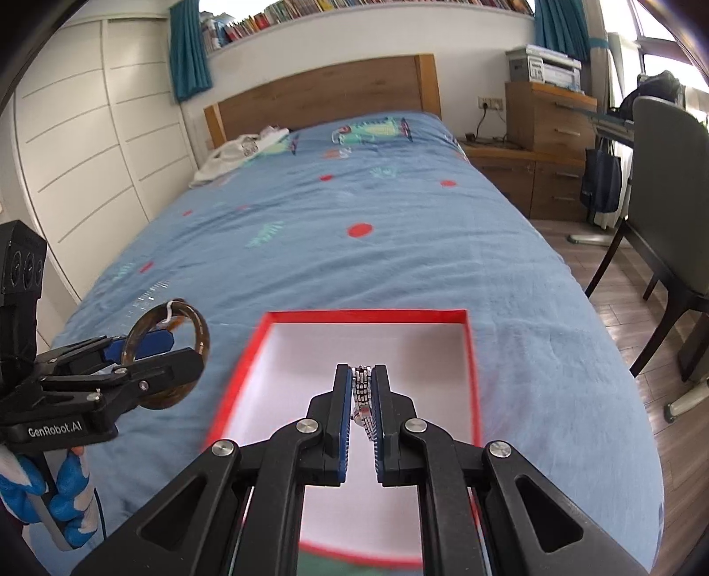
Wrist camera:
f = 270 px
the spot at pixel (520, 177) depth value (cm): 123
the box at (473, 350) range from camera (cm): 23
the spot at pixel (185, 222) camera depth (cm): 73
